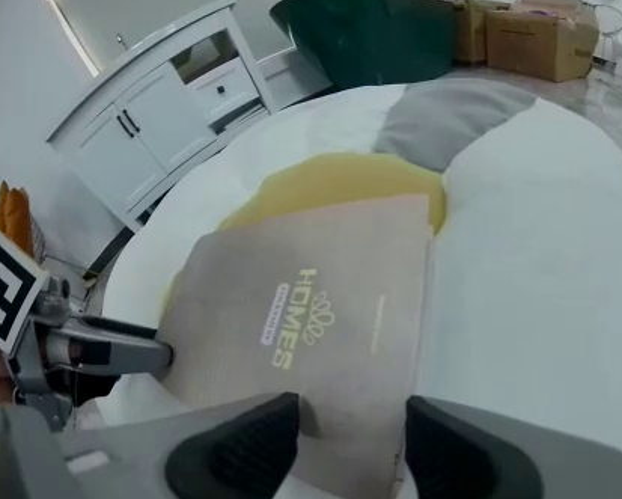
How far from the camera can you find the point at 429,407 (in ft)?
0.201

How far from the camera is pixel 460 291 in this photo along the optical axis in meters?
0.116

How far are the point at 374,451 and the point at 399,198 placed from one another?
0.127 metres

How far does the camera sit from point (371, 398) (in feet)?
0.272

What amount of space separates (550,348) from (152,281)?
505mm

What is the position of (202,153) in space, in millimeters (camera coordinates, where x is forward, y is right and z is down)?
(1076, -528, -473)

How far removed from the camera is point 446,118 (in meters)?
0.294

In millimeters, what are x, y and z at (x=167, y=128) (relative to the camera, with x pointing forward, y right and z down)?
(953, -655, -557)

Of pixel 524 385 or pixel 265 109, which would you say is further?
pixel 265 109

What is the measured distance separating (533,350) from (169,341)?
249 millimetres

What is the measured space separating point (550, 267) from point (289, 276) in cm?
15.7

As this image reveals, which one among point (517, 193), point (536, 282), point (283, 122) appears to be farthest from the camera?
point (283, 122)

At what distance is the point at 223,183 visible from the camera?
19.92 inches

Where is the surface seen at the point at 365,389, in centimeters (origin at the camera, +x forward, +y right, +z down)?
(8.6, 2.2, 6.1)

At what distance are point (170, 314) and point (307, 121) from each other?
52.1 centimetres

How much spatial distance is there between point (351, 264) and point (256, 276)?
63mm

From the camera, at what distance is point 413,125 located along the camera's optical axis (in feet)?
1.053

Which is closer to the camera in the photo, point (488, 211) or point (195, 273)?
point (488, 211)

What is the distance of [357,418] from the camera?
81 millimetres

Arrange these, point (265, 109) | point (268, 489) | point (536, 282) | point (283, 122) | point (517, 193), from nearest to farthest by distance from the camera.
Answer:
point (268, 489), point (536, 282), point (517, 193), point (283, 122), point (265, 109)

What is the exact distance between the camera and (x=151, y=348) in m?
0.174

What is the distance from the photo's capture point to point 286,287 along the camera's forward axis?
0.129 metres

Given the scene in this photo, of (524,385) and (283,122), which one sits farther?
(283,122)
